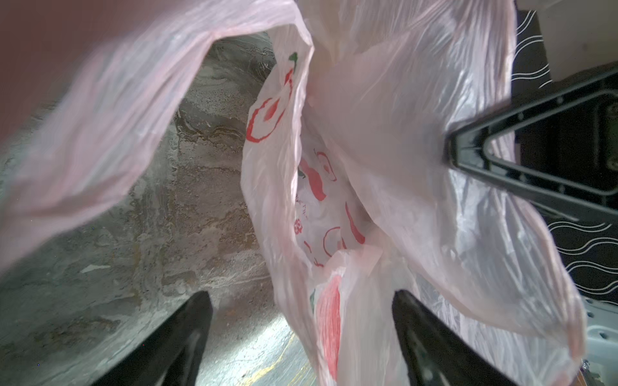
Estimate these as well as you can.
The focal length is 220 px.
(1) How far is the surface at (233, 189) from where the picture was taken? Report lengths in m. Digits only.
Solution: 0.25
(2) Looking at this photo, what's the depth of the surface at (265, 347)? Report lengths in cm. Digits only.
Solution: 21
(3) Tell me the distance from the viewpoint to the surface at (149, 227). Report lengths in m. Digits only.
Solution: 0.19
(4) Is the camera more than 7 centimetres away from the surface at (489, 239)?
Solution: yes
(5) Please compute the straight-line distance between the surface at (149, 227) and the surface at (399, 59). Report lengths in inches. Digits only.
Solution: 9
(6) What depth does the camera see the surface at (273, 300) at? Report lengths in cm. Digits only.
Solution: 23
